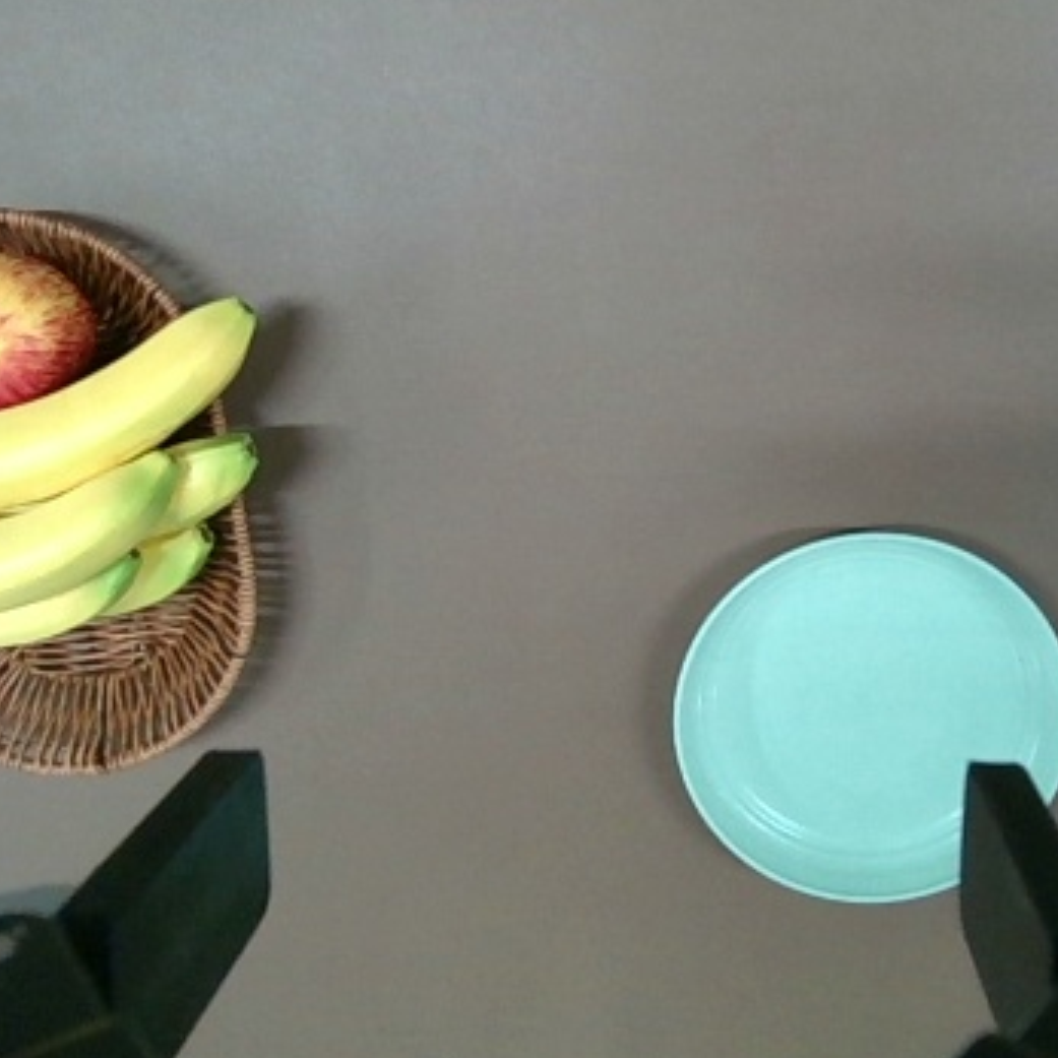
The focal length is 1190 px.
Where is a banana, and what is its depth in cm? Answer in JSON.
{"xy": [28, 452], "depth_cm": 50.0}
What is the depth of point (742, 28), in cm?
55.0
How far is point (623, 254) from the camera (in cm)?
57.0
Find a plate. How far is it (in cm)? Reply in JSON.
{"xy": [876, 660], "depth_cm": 60.0}
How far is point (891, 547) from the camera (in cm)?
58.3
